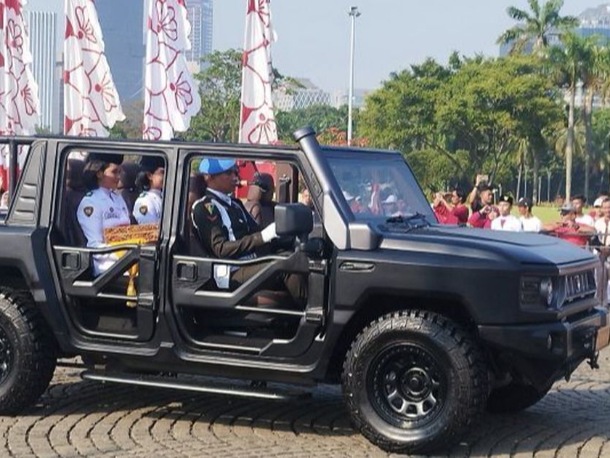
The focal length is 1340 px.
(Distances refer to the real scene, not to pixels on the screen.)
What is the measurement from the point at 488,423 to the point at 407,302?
149cm

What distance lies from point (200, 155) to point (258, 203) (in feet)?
2.63

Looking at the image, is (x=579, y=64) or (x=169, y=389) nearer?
(x=169, y=389)

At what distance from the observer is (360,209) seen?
342 inches

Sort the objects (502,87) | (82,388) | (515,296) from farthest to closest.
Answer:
(502,87) > (82,388) > (515,296)

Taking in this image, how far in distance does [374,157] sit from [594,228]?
9.04m

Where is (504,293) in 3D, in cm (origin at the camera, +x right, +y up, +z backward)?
(120, -39, -807)

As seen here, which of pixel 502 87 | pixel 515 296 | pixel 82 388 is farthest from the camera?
pixel 502 87

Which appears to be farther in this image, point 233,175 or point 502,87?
point 502,87

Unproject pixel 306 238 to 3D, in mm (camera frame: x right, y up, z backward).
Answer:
(12, -58, -8539)

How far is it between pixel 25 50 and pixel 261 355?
1900 cm

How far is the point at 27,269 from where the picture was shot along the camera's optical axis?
9139mm

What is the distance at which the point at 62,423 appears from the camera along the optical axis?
9086mm

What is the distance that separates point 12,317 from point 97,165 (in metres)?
1.21

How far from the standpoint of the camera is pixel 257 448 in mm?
8374

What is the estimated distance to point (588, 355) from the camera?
872 cm

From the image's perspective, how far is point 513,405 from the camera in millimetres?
9750

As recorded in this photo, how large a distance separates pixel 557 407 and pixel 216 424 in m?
2.74

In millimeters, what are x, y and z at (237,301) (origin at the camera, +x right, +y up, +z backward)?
(-432, -465, -8600)

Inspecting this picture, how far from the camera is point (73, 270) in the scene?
9125 millimetres

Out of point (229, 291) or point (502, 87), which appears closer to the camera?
point (229, 291)

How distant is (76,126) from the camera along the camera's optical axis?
24776 mm

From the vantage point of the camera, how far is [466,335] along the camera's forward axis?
8255 mm
